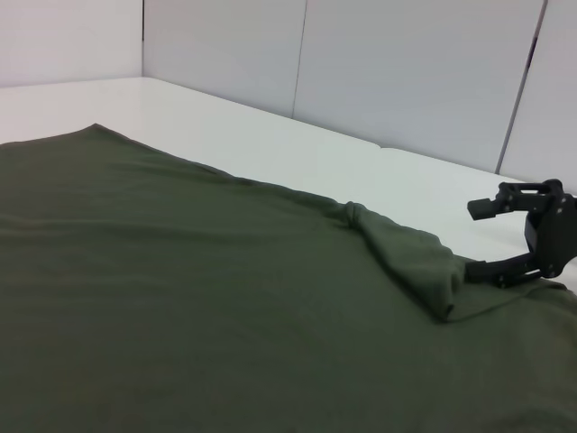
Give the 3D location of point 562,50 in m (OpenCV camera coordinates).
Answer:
(0.380, -0.231, 0.754)

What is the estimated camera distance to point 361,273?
495mm

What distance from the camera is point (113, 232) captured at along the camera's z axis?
0.51m

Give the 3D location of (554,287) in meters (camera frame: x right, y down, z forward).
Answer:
(0.245, 0.061, 0.501)

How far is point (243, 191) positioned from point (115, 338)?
0.30m

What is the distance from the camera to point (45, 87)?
0.99 m

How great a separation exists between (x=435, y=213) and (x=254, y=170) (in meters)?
0.24

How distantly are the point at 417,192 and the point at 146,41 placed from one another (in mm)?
710

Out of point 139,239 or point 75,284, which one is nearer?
point 75,284

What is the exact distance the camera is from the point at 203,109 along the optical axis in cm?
99.3

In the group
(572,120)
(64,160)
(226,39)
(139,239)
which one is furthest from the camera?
(226,39)

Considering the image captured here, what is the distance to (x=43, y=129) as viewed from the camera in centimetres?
76.9

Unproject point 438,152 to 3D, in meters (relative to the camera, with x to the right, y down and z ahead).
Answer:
(0.251, -0.110, 0.888)

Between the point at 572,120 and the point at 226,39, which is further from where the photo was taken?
the point at 226,39

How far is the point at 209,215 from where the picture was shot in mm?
574

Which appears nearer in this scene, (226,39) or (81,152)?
(81,152)

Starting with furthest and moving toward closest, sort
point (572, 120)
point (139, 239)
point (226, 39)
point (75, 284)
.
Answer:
point (226, 39), point (572, 120), point (139, 239), point (75, 284)

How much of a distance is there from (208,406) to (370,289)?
7.73 inches

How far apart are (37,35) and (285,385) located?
2.842ft

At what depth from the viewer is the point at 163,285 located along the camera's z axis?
440 millimetres

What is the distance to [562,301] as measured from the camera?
47.7 cm

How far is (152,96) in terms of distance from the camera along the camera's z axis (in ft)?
3.37
